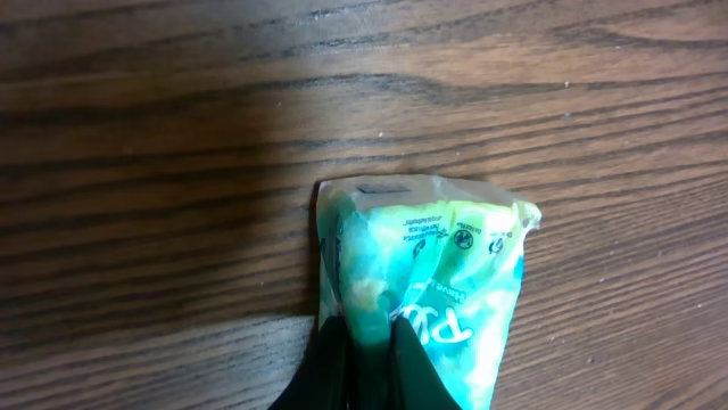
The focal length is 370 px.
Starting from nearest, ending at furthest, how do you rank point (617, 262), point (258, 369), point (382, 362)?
point (382, 362), point (258, 369), point (617, 262)

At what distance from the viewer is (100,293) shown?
0.085 meters

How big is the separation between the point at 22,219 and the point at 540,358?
16.2 centimetres

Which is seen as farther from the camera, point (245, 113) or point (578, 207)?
point (578, 207)

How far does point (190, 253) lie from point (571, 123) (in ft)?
0.368

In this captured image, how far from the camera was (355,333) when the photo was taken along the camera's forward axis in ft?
0.266

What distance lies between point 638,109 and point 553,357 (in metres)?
0.093

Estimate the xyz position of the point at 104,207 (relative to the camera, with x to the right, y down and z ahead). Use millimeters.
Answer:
(-57, 0, 80)

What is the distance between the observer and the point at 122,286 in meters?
0.086

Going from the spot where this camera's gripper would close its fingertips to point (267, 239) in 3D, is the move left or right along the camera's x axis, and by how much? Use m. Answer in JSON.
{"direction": "left", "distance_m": 0.024}

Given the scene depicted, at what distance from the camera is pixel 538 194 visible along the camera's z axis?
11.5cm

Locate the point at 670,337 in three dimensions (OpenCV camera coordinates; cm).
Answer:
(13.5, 5.8, 16.1)

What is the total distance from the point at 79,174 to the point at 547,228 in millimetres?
128

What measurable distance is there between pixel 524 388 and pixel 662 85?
117mm

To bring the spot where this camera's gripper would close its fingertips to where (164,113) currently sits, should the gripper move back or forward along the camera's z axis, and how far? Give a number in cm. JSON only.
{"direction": "back", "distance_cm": 1.7}

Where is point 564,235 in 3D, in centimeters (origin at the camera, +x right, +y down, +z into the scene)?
(6.7, 1.0, 12.3)

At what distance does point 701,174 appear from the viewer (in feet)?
0.443

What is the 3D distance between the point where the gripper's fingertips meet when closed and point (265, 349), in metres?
0.028

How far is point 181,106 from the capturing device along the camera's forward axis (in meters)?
0.079

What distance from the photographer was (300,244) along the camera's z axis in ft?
0.315

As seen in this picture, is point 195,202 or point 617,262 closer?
point 195,202

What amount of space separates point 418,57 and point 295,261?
2.37 inches

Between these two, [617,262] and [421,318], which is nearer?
[421,318]

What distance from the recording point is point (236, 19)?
7.7 centimetres

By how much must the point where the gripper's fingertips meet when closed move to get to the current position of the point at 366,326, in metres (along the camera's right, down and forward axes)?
(0.001, -0.008, -0.015)

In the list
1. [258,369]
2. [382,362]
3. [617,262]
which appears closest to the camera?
[382,362]

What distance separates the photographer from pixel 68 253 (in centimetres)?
8.0
